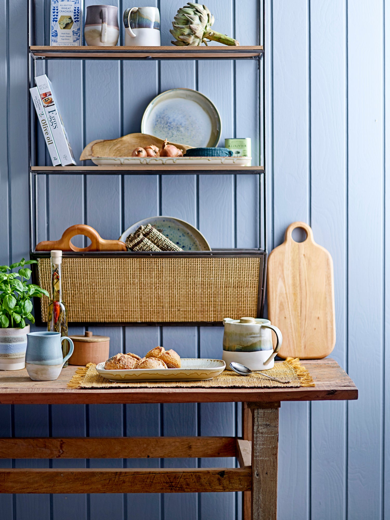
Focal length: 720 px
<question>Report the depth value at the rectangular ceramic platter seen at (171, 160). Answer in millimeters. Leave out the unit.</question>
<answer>1484</answer>
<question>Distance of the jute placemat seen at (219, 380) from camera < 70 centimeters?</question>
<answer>Nope</answer>
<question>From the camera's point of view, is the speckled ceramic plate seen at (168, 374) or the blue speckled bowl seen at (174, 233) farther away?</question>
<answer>blue speckled bowl</answer>
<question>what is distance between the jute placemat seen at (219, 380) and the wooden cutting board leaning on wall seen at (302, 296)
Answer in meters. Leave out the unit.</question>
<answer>0.334</answer>
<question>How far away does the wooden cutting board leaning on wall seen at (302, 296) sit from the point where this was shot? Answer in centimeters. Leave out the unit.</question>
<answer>158.8</answer>
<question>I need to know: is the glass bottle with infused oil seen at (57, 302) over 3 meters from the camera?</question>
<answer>Nope</answer>
